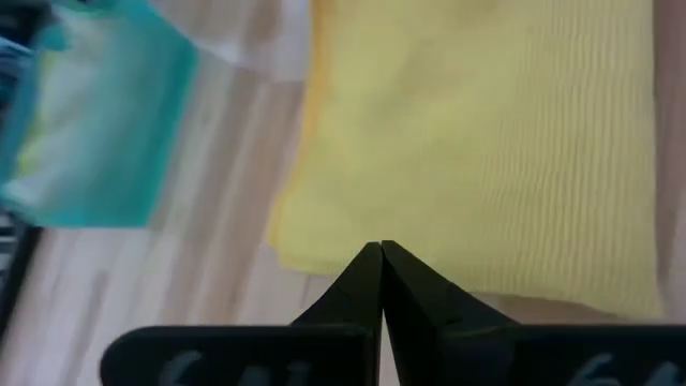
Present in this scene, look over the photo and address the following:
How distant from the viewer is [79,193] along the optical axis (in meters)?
0.249

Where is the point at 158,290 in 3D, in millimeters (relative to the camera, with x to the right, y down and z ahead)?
(-140, 69, 256)

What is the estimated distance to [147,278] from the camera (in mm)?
268

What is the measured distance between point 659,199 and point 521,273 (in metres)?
0.047

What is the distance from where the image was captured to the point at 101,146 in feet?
0.833

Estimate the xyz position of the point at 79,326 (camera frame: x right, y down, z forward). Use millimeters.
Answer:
(-247, 120, 318)

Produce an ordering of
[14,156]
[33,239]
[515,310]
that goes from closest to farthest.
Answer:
[515,310] < [14,156] < [33,239]

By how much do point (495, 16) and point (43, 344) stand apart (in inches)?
19.24

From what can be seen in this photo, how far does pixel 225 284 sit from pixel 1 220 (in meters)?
0.400

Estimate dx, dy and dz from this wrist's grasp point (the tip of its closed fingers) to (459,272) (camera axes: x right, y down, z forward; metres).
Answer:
(0.033, 0.010, 0.021)

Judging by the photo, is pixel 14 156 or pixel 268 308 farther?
pixel 14 156

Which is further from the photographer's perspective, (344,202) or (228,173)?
(228,173)

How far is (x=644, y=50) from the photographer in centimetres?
11.5

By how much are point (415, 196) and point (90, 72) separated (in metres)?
0.297

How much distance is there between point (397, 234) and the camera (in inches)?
5.91

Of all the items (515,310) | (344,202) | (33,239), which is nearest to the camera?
(515,310)

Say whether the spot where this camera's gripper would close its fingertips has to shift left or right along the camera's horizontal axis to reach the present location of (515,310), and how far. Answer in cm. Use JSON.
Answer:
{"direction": "right", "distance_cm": 5.0}

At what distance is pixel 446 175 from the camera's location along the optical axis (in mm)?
145

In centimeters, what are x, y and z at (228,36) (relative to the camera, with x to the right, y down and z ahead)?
(-9.5, -13.0, 28.0)

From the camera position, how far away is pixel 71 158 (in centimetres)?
27.5

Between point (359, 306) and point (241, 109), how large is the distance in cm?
21.3

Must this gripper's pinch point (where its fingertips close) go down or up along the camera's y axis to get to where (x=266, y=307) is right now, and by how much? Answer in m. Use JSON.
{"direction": "down", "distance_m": 0.042}

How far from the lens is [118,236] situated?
31.4 cm

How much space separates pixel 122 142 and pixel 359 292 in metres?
0.269

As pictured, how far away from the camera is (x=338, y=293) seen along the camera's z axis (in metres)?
0.070

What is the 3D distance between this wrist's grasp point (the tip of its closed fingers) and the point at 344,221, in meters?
0.060
